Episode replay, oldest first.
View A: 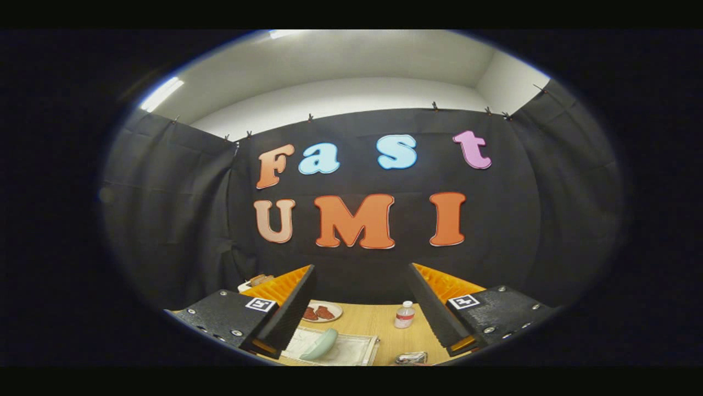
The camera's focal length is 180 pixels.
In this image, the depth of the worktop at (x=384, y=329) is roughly 49.9 centimetres.
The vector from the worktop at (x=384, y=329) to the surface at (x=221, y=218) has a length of 108.6 centimetres.
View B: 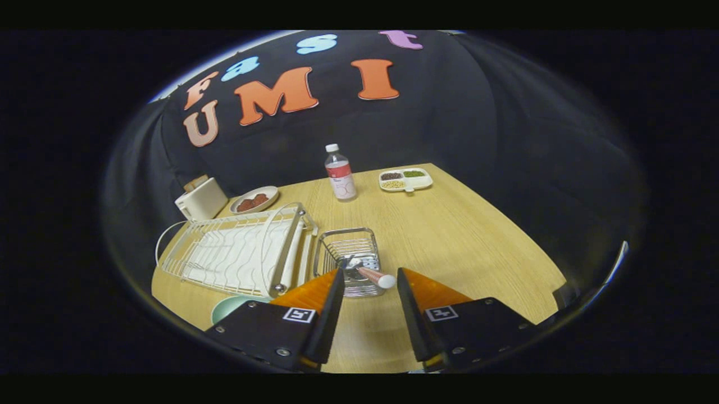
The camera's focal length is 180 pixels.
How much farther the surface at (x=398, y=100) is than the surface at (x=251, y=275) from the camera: 26.2 centimetres.
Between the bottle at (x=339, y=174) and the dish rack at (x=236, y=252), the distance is 34.4 centimetres.
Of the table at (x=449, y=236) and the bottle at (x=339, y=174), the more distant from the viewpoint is the bottle.
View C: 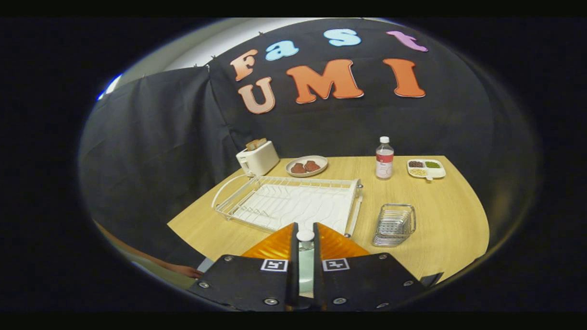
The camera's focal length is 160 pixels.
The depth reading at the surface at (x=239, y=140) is 111.1 centimetres.
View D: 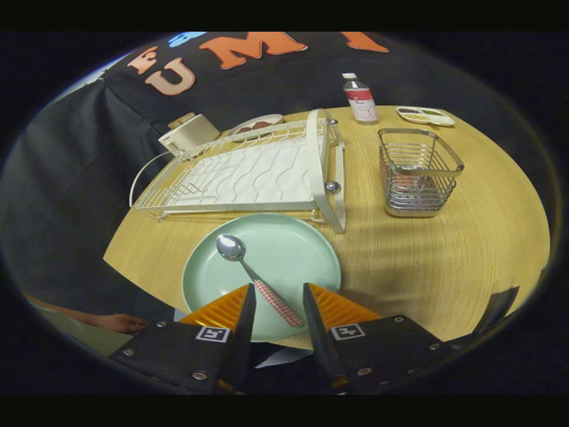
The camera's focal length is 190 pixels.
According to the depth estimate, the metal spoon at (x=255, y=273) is 24.2 centimetres from the camera.
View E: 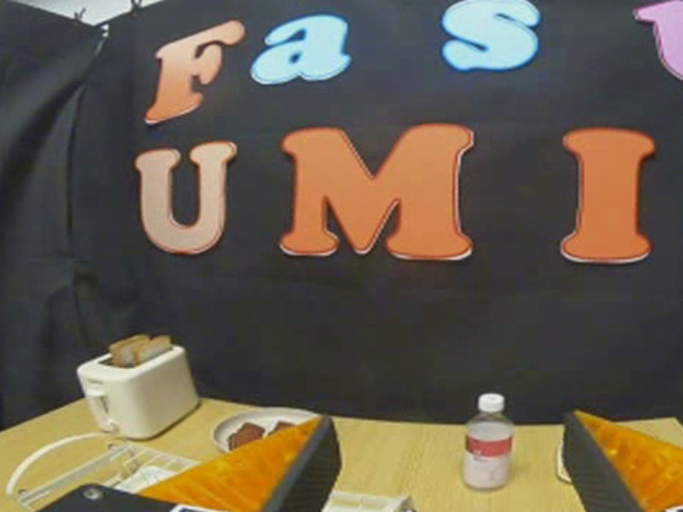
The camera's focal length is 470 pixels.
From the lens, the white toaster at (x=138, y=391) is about 67.3 centimetres away.
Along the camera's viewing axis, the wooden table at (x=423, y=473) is 60.1 centimetres out.
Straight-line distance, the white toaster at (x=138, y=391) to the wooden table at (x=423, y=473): 45.3 centimetres.
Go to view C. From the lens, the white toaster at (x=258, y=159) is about 72.0 centimetres away.
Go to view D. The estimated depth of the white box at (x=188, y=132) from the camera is 53.6 centimetres.
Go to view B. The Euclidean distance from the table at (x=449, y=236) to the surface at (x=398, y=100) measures 57.6 centimetres.
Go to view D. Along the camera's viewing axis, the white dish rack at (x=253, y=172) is 41.7 centimetres out.
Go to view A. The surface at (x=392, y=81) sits 117.4 centimetres from the camera.
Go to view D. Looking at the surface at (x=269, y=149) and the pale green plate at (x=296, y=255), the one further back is the surface at (x=269, y=149).
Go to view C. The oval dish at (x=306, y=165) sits 72.1 centimetres from the camera.
